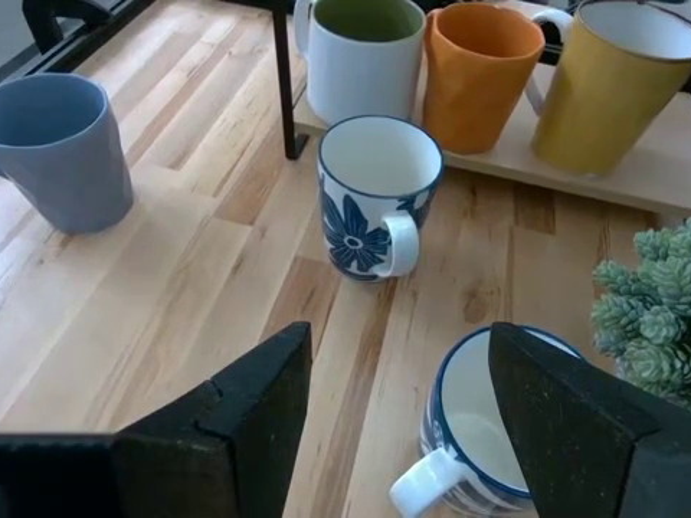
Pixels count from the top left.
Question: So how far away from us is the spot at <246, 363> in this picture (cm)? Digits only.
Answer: 8.3

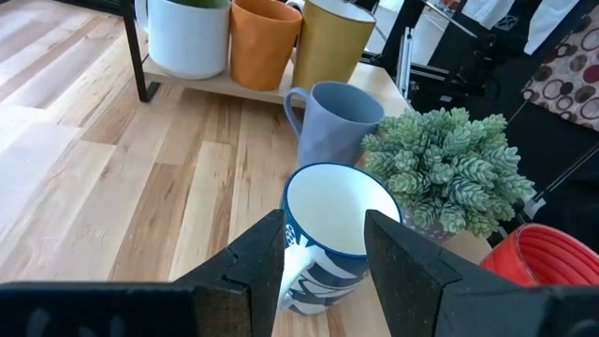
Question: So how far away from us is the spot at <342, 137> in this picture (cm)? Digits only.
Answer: 32.5

